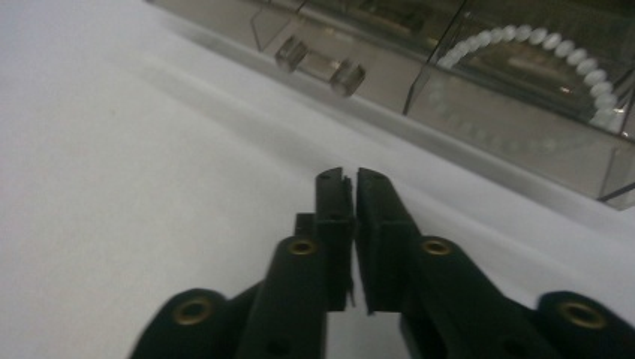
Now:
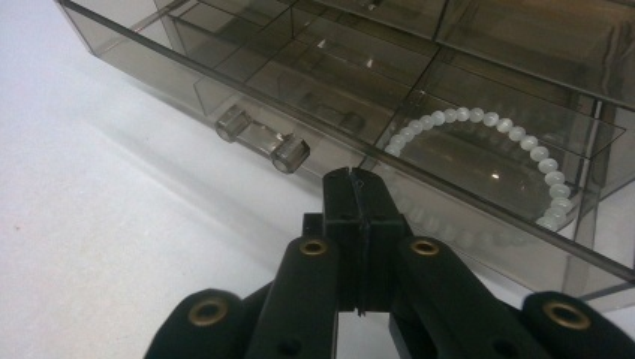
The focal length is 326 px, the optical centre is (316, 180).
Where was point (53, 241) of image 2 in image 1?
[142, 124]
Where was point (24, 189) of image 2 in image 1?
[112, 84]
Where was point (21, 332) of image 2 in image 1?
[127, 190]
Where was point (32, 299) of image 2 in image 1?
[131, 167]
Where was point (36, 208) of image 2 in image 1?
[125, 99]
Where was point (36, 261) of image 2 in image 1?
[131, 138]
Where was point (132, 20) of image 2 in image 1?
out of view
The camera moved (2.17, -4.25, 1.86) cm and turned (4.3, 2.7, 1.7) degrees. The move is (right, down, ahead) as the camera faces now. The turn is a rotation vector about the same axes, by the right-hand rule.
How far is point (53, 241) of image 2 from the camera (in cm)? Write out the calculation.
Same point in image 1: (142, 124)
Lens distortion: small
Without the rotation = (142, 124) rotated by (-4.3, -2.7, -1.7) degrees = (122, 153)
Disparity in y = 153 - 241 = -88 px
Pixels from centre = 153 - 180 = -27 px
Depth = (focal length * move down - pixels from centre * move ahead) / disparity = (326 * (-4.25) - (-27) * 1.86) / (-88) = (-1385.5 - (-50.22)) / (-88) = -1335.28 / (-88) = 15.2 cm
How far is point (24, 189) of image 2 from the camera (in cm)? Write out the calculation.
Same point in image 1: (112, 84)
Lens distortion: small
Without the rotation = (112, 84) rotated by (-4.3, -2.7, -1.7) degrees = (92, 114)
Disparity in y = 114 - 189 = -75 px
Pixels from centre = 114 - 180 = -66 px
Depth = (focal length * move down - pixels from centre * move ahead) / disparity = (326 * (-4.25) - (-66) * 1.86) / (-75) = (-1385.5 - (-122.76)) / (-75) = -1262.74 / (-75) = 16.8 cm
